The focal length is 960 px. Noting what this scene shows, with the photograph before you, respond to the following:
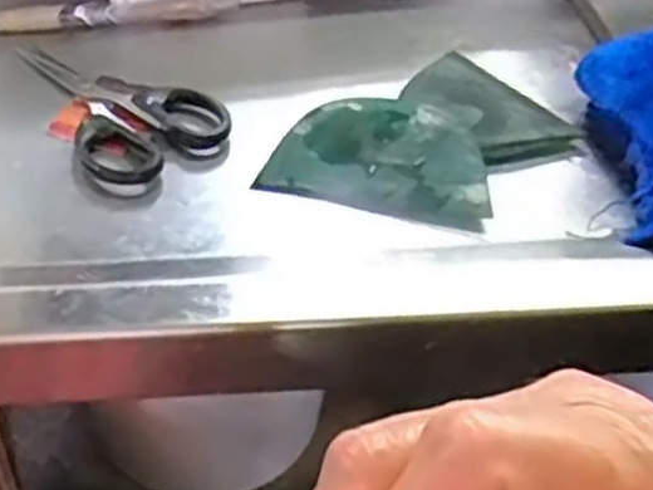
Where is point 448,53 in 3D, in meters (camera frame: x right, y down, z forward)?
(0.059, -0.093, 0.491)

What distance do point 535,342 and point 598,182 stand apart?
9.5 centimetres

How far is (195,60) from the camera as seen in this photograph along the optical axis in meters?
0.504

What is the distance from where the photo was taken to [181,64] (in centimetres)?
50.0

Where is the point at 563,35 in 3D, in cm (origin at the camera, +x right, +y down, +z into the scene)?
(12.1, -10.7, 52.4)

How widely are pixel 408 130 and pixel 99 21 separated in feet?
0.602

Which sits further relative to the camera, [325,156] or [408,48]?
[408,48]

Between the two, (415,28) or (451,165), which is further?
(415,28)

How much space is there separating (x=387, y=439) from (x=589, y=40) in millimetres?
381

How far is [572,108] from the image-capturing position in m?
0.469

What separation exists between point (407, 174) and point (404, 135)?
0.020 metres

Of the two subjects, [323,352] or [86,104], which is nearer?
[323,352]

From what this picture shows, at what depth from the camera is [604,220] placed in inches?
16.16

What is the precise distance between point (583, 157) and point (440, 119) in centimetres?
6.5

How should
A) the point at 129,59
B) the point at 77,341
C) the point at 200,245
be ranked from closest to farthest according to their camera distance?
the point at 77,341 < the point at 200,245 < the point at 129,59

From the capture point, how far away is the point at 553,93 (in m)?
0.484

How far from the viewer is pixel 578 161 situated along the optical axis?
436 mm

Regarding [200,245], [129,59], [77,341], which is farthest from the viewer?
[129,59]

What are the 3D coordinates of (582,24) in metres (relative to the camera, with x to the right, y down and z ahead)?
(0.130, -0.113, 0.526)

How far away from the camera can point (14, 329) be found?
0.341 metres

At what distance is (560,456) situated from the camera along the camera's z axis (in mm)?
164

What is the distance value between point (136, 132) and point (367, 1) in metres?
0.175

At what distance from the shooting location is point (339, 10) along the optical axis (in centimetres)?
53.4
